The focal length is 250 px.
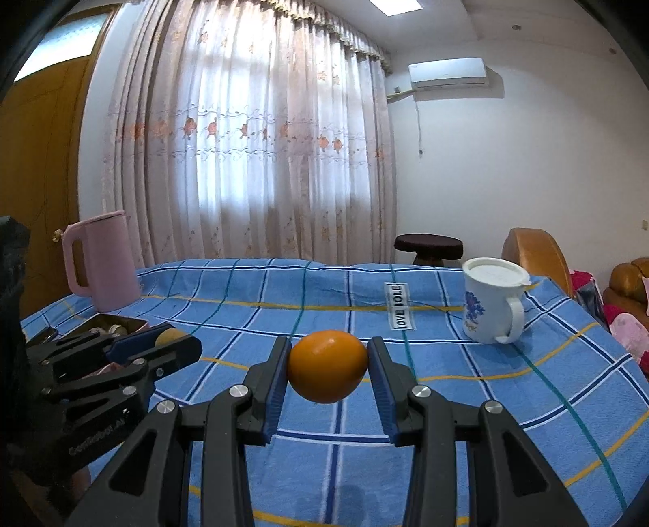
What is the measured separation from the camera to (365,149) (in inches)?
77.38

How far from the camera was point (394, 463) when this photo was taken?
0.141 metres

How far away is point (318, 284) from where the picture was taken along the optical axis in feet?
1.374

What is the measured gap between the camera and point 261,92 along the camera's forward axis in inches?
45.83

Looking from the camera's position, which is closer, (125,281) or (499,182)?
(125,281)

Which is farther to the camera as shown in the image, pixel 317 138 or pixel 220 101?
pixel 317 138

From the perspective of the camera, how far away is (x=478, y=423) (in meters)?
0.061

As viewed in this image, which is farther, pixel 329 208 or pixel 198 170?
pixel 329 208

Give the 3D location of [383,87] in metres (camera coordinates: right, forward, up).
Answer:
(0.574, 1.933, 1.953)

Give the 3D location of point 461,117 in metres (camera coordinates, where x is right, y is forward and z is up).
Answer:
(1.293, 1.767, 1.556)

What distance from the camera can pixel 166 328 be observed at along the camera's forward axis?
0.149 meters

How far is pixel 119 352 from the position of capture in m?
0.115

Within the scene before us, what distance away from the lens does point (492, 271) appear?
283mm

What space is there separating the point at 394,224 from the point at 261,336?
234.3 cm

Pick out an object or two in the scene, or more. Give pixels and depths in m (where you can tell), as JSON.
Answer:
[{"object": "pink jug", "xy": [104, 264]}, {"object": "white lidded mug", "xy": [493, 300], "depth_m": 0.255}, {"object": "yellow-green fruit", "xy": [170, 336]}, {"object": "tin", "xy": [122, 324], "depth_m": 0.286}, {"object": "white label", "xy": [399, 309], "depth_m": 0.374}]

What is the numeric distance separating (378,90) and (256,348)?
262.7cm

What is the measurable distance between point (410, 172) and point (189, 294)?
243.7 centimetres

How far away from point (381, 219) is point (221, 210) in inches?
61.54
